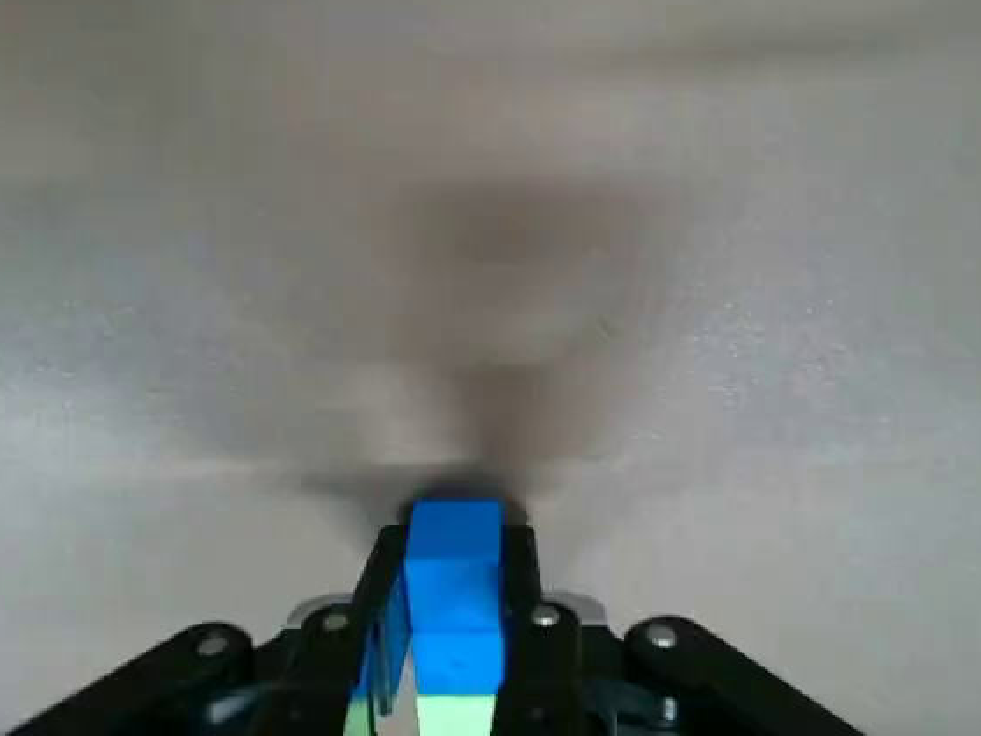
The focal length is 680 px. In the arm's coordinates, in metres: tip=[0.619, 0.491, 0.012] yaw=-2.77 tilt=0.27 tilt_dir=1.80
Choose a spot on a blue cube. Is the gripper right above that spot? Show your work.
Blue cube: pixel (456, 571)
Spot straight below the gripper: (462, 555)
Error right in the picture ≈ 0.001 m
Error up in the picture ≈ 0.014 m (measured parallel to the ground, though from here the point appears below the landing spot)
Picture right, in the arm's axes = (cos(yaw), sin(yaw)) = (cos(-2.77), sin(-2.77)) = (-0.932, -0.363)
Picture up, in the arm's axes = (-sin(yaw), cos(yaw)) = (0.363, -0.932)
Move = error right · picture right + error up · picture up = 0.001 · (-0.932, -0.363) + 0.014 · (0.363, -0.932) = (0.004, -0.013) m
New position = tip + move = (0.619, 0.491) + (0.004, -0.013) = (0.623, 0.478) m
Length of the move = √(0.004² + (-0.013)²) = 0.014 m
Lined up (within 0.02 m)? 0.014 < 0.02, so yes
